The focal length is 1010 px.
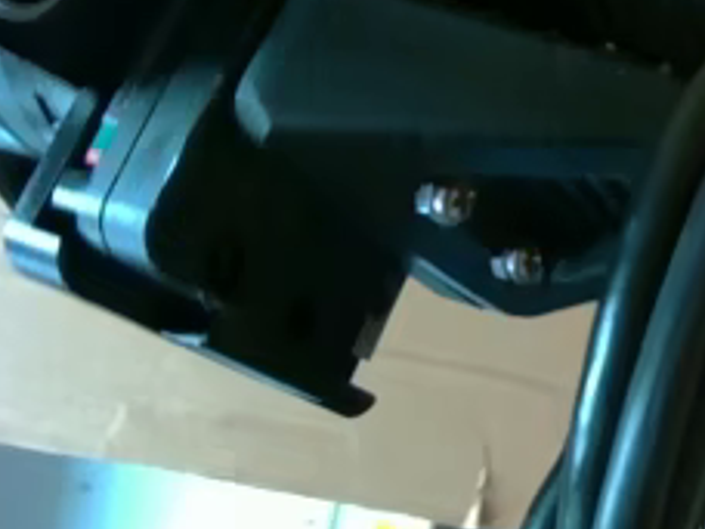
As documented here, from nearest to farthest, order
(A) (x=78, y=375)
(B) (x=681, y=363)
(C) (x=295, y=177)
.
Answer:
(B) (x=681, y=363) < (C) (x=295, y=177) < (A) (x=78, y=375)

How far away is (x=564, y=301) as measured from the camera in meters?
0.150

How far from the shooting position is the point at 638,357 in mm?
72

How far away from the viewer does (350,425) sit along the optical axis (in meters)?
0.933

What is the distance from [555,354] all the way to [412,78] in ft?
2.781

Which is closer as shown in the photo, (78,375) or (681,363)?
(681,363)

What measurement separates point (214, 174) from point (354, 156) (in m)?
0.018

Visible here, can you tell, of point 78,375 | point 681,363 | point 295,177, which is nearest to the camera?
point 681,363

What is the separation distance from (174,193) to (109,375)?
83.1 centimetres

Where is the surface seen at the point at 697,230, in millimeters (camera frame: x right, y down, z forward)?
(26, -3, 73)

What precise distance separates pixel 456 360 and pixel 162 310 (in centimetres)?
81.1

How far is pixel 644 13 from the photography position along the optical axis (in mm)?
111

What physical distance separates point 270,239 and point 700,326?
7.4cm

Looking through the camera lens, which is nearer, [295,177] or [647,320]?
[647,320]

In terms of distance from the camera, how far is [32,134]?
19.2 centimetres

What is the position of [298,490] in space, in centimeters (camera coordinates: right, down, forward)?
(-4.4, 20.5, 93.6)

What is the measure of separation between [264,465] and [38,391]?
19.8cm

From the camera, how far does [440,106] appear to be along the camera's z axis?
109 millimetres

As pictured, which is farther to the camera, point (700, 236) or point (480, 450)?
point (480, 450)

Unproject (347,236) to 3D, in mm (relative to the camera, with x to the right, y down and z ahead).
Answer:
(0, -4, 145)

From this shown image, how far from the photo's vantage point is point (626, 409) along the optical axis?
0.235 feet

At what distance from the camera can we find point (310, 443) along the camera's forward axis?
3.063ft

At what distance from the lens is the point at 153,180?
122mm
